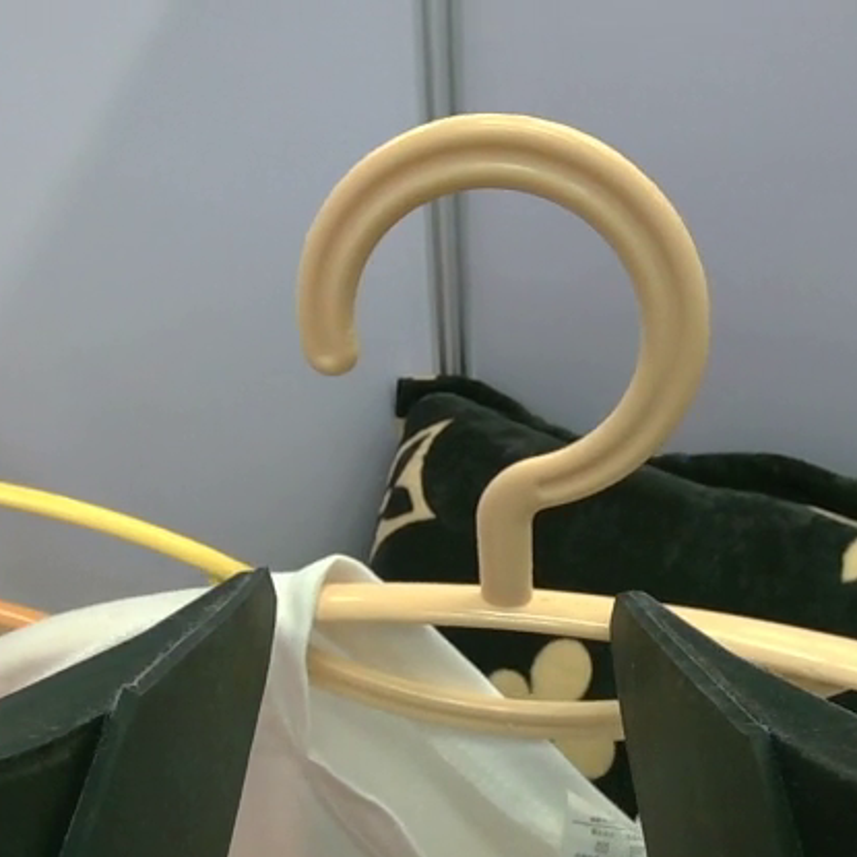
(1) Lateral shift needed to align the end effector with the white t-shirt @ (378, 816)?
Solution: 0.5 inches to the left, roughly.
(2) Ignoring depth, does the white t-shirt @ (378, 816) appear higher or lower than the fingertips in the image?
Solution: The white t-shirt @ (378, 816) is lower in the image.
